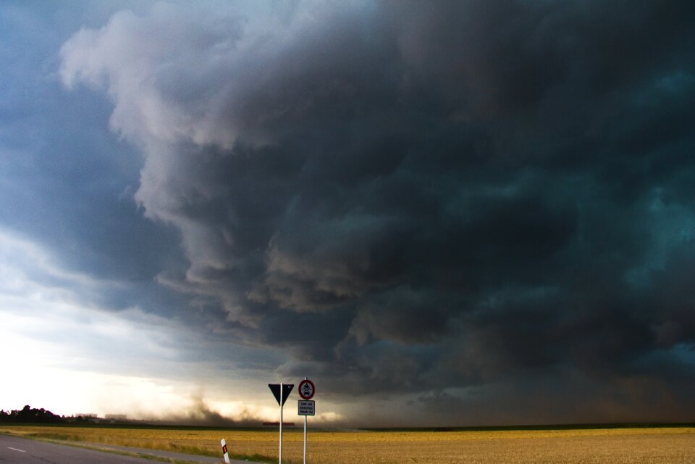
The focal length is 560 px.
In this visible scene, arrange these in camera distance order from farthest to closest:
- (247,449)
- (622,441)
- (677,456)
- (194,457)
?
(622,441), (247,449), (677,456), (194,457)

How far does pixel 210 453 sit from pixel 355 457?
10404 mm

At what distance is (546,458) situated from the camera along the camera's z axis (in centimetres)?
3984

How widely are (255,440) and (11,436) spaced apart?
29326 mm

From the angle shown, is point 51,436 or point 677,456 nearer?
point 677,456

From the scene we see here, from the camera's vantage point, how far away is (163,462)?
26.0m

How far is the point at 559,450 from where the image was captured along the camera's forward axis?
165 ft

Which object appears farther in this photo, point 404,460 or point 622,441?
point 622,441

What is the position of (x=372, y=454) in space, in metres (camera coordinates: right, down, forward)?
(1.92, 17.15, 42.91)

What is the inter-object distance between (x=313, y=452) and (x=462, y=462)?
14.3 m

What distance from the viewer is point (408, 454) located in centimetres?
4481

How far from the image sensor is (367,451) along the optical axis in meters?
48.7

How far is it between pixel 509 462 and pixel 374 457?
938 centimetres

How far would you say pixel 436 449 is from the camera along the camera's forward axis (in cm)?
5341

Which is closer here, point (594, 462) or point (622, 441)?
point (594, 462)

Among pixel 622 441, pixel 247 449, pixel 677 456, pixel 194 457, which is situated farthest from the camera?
pixel 622 441

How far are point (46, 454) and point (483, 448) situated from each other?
41.0m

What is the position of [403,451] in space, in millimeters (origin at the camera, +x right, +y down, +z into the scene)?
(4972, 19408, 49344)

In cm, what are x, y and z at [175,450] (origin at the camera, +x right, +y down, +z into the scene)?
(-1120, 1422, 3628)

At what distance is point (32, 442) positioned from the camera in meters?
44.3

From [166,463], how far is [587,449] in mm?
41979

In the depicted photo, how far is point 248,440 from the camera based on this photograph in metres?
75.1

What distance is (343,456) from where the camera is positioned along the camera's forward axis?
40000 mm
